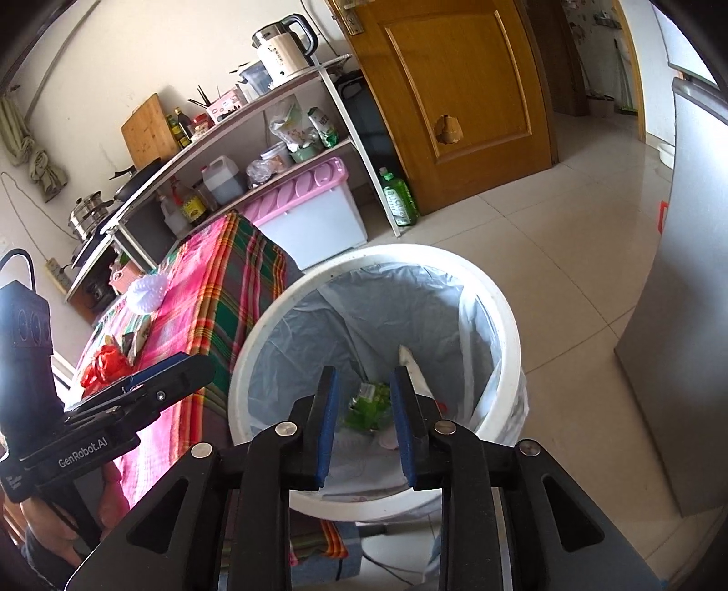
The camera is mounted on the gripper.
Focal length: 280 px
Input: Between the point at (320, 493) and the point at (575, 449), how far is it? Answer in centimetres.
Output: They're about 56.0 cm apart.
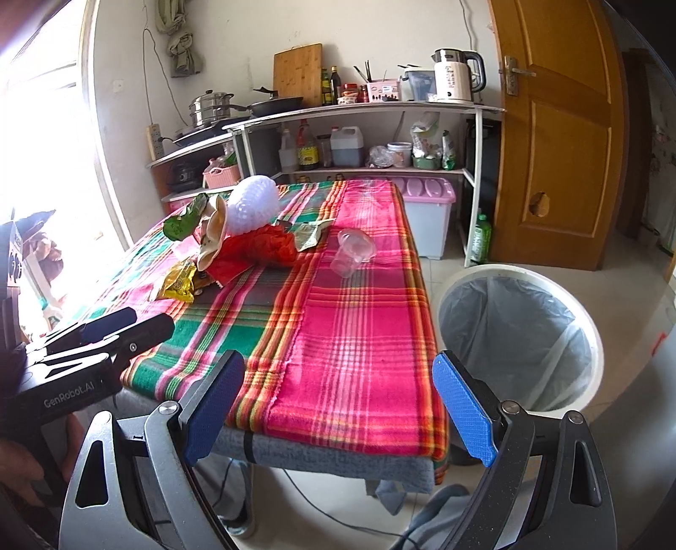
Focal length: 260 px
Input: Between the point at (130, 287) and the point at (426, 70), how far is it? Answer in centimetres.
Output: They're about 127.5 cm apart.
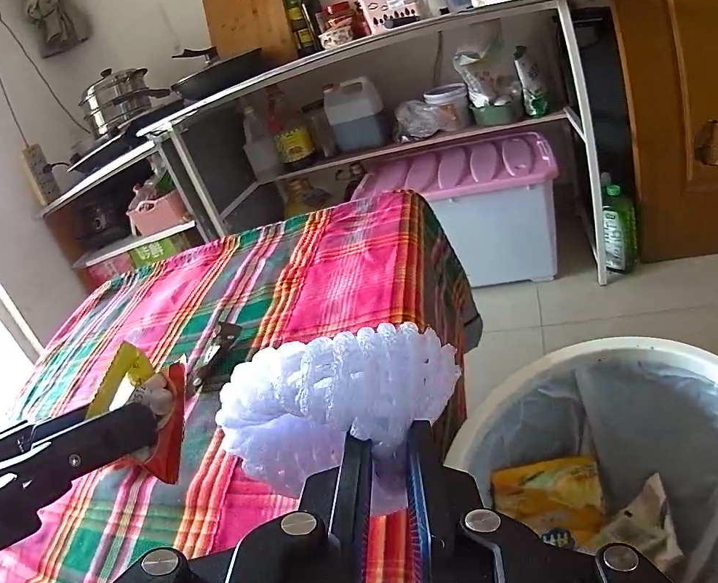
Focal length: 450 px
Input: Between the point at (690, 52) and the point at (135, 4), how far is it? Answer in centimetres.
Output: They're about 179.4 cm apart.
